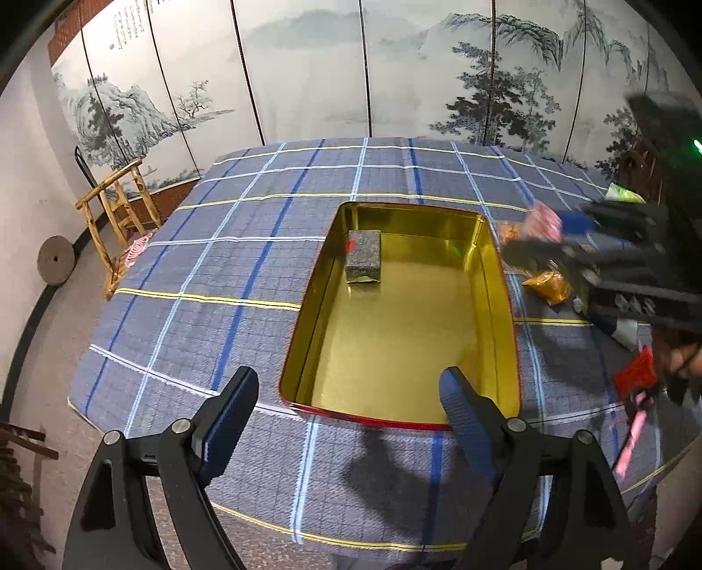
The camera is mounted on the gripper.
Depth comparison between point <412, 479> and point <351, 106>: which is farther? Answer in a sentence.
Between point <351, 106> and point <412, 479>, the one that lies farther from the camera is point <351, 106>.
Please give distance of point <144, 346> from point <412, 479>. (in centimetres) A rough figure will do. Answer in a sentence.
Going straight from point <144, 346> to point <412, 479> covers 33 cm.
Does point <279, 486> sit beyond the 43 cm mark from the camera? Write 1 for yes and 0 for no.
0
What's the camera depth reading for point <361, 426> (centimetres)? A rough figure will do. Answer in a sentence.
From the lens, point <361, 426> is about 20 cm away.
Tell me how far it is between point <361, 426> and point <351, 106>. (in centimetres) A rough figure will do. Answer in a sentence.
The vector from point <361, 426> to point <351, 106> has a length of 114 cm.
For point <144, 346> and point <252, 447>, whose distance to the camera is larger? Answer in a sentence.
For point <144, 346> versus point <252, 447>, the deeper object is point <144, 346>.
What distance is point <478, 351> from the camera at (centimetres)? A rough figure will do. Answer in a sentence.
Relative to the camera, point <478, 351> sits at a depth of 23 cm.
